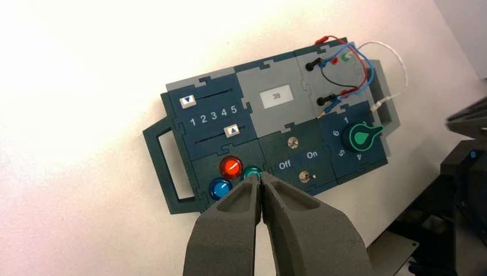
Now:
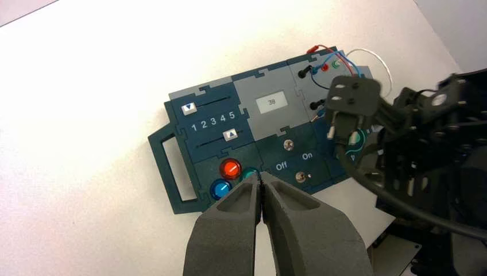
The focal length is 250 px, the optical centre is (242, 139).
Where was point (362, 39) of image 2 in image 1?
[372, 31]
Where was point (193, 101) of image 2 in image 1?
[192, 93]
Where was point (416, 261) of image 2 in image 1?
[414, 261]
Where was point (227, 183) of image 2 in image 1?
[226, 182]
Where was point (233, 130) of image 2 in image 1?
[235, 126]
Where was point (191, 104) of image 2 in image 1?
[190, 97]
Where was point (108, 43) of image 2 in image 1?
[100, 26]
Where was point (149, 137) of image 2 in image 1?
[144, 131]
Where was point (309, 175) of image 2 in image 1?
[313, 175]
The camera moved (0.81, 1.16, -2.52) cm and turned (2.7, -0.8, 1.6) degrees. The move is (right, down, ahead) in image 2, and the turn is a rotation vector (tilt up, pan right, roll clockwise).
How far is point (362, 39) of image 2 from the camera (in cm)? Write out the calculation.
Same point in image 1: (372, 31)
Lens distortion: small
Corrected for the turn = (372, 31) rotated by (-2.7, 0.8, -1.6) degrees = (371, 40)
Shift in x = 371 − 362 = 9 px, too small to triangulate
Depth ≈ 55.0 cm
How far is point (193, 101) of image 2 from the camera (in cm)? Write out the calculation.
Same point in image 1: (192, 93)
Lens distortion: small
Corrected for the turn = (192, 93) rotated by (-2.7, 0.8, -1.6) degrees = (195, 107)
Shift in y = 107 − 101 = 6 px, too small to triangulate
Depth ≈ 37.2 cm
